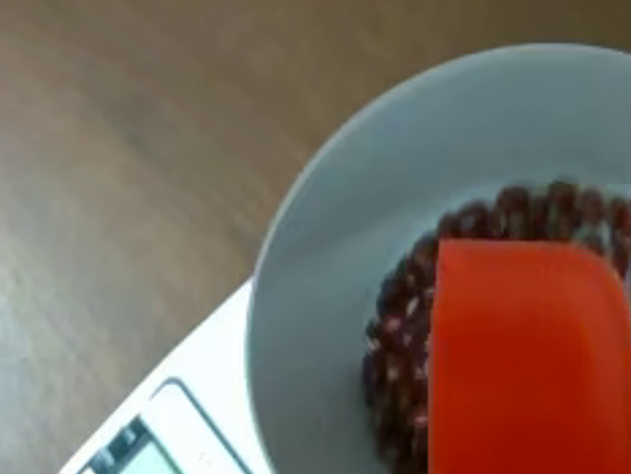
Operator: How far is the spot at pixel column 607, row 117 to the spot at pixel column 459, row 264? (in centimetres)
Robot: Approximately 9.4 centimetres.
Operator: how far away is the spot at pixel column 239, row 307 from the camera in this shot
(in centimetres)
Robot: Approximately 26.4 centimetres.
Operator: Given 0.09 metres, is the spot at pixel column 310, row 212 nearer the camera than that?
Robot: No.
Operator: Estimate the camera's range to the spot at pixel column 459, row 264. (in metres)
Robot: Approximately 0.117 metres.
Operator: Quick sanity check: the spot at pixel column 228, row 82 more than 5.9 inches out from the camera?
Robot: Yes.
